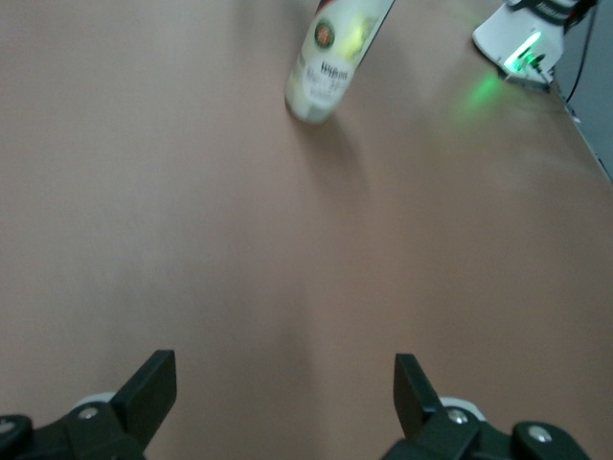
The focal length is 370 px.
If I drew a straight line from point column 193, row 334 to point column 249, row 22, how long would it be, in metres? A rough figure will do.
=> 0.48
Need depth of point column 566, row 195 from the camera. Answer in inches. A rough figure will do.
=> 26
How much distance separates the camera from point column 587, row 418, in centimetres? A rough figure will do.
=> 43
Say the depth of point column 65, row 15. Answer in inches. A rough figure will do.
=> 17
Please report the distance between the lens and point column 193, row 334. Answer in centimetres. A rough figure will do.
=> 32
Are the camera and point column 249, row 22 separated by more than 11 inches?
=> Yes.
